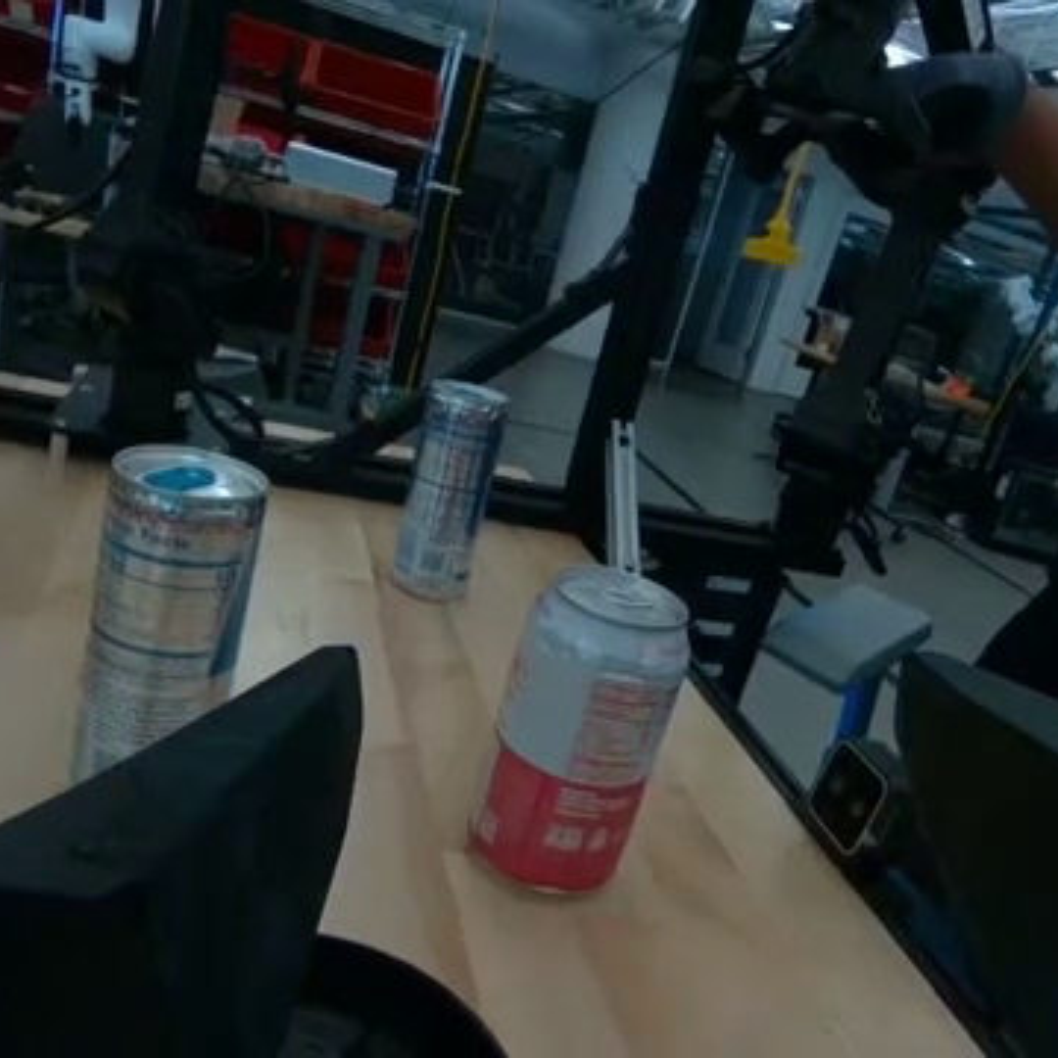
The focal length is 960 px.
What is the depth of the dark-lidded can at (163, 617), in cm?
31.6
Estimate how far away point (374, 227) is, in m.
2.673
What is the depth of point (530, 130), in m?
4.790
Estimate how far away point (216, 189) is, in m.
2.548
